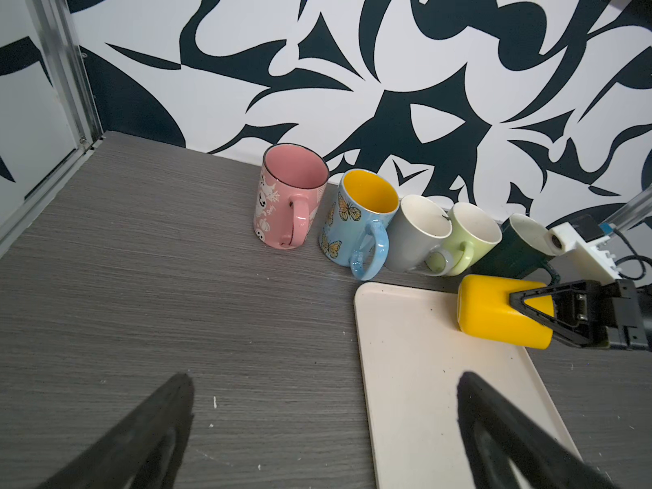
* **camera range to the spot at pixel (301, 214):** 30.5 cm.
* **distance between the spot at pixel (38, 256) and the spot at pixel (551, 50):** 77.3 cm.
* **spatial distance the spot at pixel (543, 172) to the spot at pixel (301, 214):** 62.6 cm.
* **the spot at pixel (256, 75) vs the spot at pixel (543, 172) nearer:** The spot at pixel (256, 75).
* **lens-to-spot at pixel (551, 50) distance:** 45.3 cm.
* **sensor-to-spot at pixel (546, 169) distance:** 62.4 cm.
